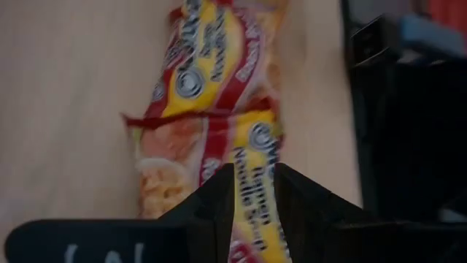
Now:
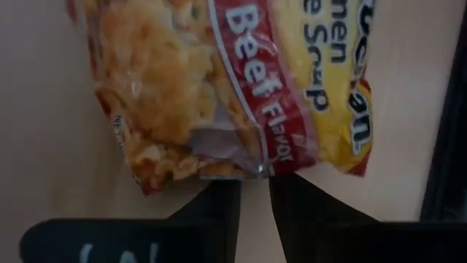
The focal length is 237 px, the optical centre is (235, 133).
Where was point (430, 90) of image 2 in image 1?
[344, 153]
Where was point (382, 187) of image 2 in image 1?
hidden
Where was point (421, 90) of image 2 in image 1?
[337, 154]
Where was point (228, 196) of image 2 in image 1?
on the gripper
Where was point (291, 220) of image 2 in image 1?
on the gripper
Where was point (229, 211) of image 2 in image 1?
on the gripper
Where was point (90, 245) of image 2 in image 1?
on the gripper
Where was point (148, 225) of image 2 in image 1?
on the gripper
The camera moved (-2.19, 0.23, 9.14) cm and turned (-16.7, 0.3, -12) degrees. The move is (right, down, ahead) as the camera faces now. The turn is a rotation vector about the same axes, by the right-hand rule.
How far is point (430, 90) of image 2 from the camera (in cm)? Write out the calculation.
Match in image 1: (344, 153)
Lens distortion: small
Corrected for the turn = (344, 153) rotated by (16.7, -0.3, 12) degrees = (344, 106)
Parallax in x = 344 - 430 = -86 px
Pixels from centre = 344 - 235 = 109 px
Depth = (focal length * move right - pixels from centre * move ahead) / parallax = (237 * (-2.19) - 109 * 9.14) / (-86) = (-519.03 - 996.26) / (-86) = -1515.29 / (-86) = 17.6 cm
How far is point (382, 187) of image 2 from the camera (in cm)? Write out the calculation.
Match in image 1: hidden, so can't triangulate
Depth by eye ≈ 16.1 cm
